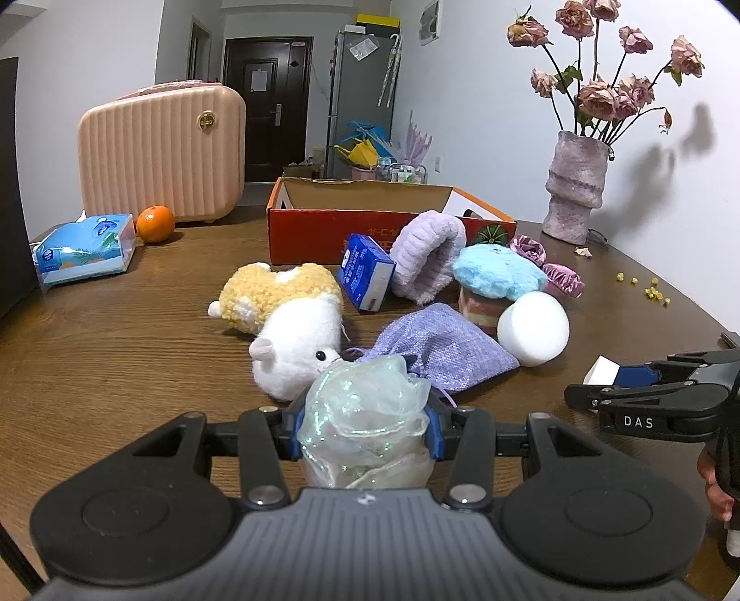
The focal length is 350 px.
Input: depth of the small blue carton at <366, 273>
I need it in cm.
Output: Approximately 31.6 centimeters.
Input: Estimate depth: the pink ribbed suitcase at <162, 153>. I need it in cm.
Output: Approximately 43.7 centimeters.
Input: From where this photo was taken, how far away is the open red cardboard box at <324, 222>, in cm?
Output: Approximately 38.5 centimeters.
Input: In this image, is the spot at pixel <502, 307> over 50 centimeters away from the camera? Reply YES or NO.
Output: NO.
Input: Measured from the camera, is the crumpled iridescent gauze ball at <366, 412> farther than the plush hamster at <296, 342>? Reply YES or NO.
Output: NO.
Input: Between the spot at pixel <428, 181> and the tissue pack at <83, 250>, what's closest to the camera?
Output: The tissue pack at <83, 250>.
